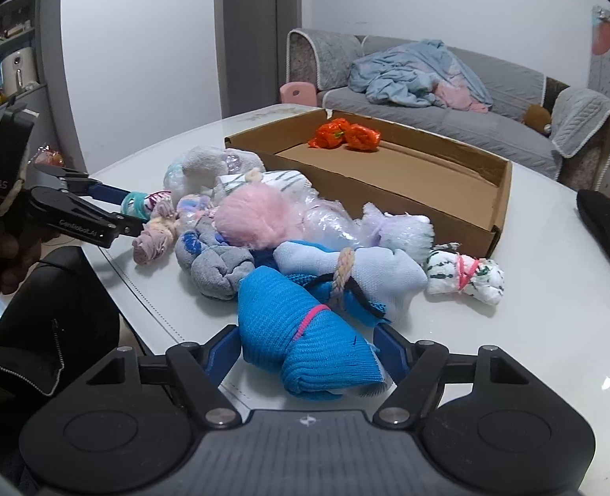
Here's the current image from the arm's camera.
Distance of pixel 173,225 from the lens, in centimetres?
I'd say 25.3 cm.

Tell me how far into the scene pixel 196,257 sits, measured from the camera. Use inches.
Estimated at 7.7 in.

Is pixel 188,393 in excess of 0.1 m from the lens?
No.

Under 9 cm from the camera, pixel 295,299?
No.

